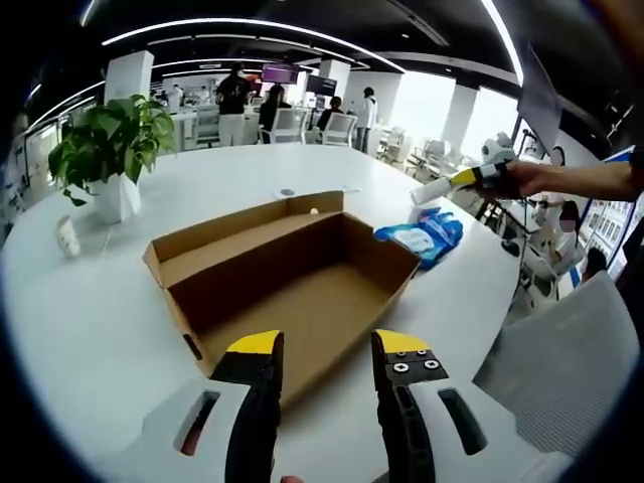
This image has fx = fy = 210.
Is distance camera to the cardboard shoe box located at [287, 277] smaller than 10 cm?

No

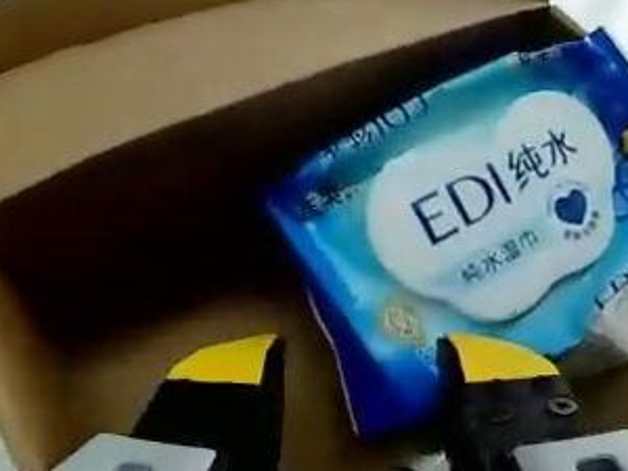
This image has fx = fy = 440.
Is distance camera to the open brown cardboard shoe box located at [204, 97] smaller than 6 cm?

No

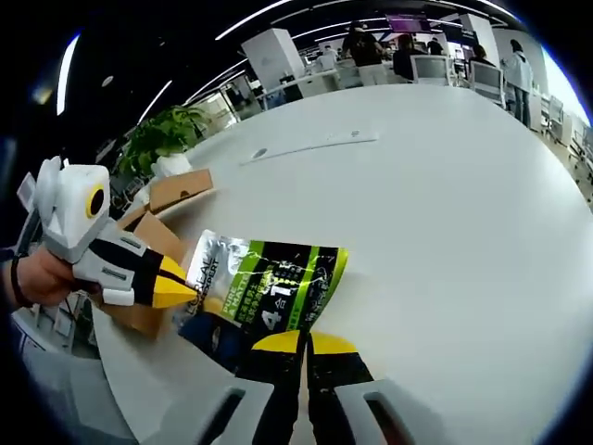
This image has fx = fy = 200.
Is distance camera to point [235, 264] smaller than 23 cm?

Yes

